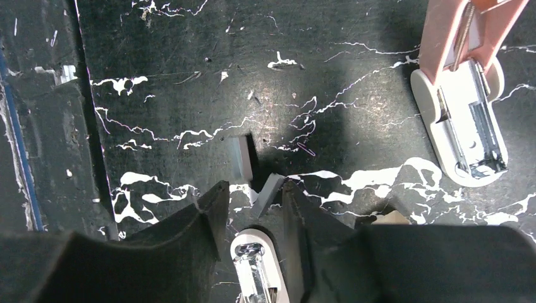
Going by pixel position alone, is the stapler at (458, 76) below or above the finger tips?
above
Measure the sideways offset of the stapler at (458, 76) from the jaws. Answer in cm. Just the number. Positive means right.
+9.0
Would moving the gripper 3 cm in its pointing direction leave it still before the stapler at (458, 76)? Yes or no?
no
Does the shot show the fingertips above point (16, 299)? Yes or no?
yes
